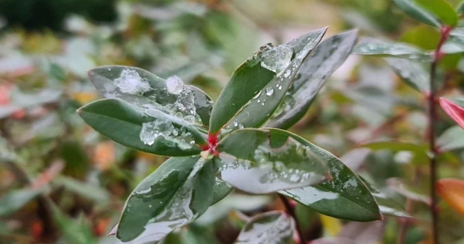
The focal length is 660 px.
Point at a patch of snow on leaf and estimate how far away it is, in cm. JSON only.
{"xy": [131, 82], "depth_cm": 25.0}
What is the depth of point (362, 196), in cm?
24.3
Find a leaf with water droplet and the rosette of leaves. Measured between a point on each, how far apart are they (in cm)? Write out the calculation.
Leaf with water droplet: at (141, 128), depth ~ 23.3 cm
Rosette of leaves: at (229, 139), depth ~ 23.3 cm
Offset in the image plane ~ 3.1 cm
Depth offset = 23.3 - 23.3 = 0.0 cm
Distance = sqrt(offset in the image plane**2 + depth offset**2) = sqrt(3.1**2 + 0.0**2) = 3.1 cm
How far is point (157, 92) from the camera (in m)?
0.252
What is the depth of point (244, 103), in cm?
24.8
